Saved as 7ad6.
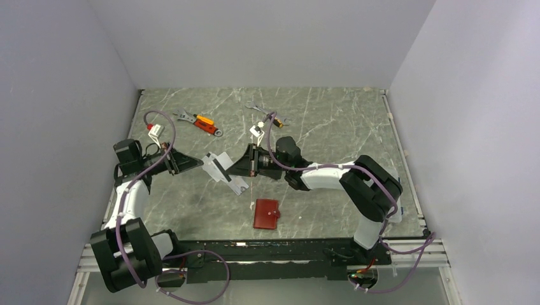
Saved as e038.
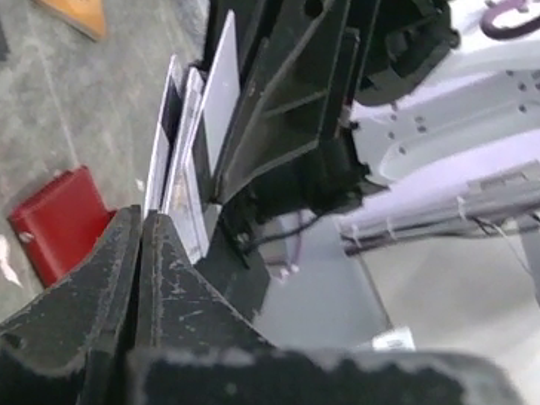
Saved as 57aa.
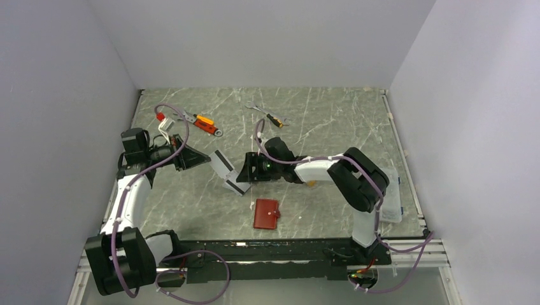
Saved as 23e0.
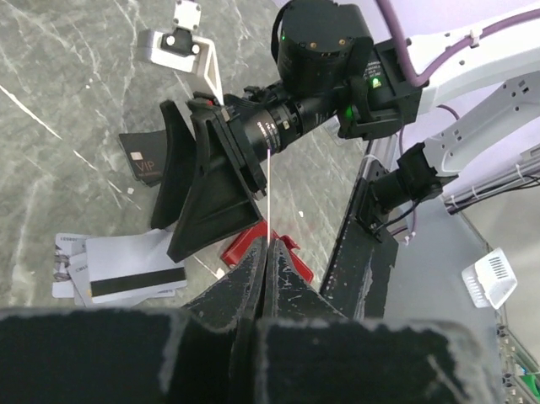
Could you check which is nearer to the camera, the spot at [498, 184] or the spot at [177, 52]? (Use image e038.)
The spot at [177, 52].
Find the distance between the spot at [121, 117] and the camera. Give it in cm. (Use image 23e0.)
39.6 centimetres.
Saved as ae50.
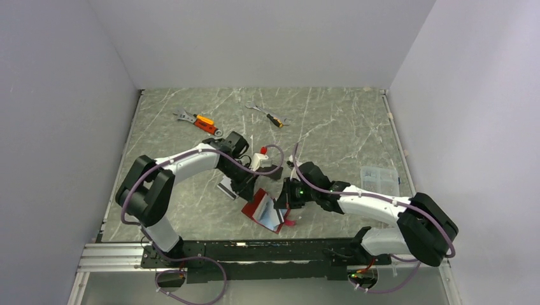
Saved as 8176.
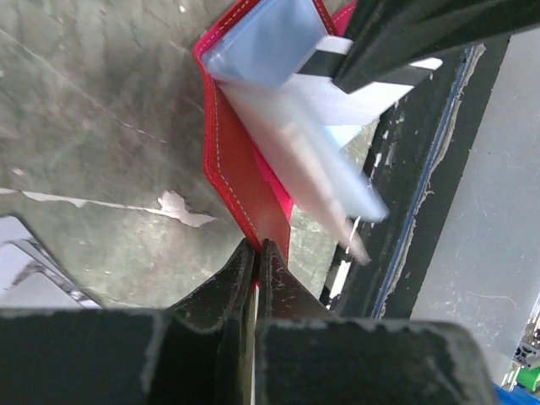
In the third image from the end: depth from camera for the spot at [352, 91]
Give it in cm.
31.6 centimetres.
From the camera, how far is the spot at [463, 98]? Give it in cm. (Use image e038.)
59.3 centimetres.
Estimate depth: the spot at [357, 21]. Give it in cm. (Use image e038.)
28.1 centimetres.
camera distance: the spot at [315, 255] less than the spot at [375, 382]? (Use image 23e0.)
No.
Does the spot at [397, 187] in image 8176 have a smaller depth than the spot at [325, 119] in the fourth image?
Yes.
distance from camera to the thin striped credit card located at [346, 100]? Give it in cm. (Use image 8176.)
16.4 centimetres.
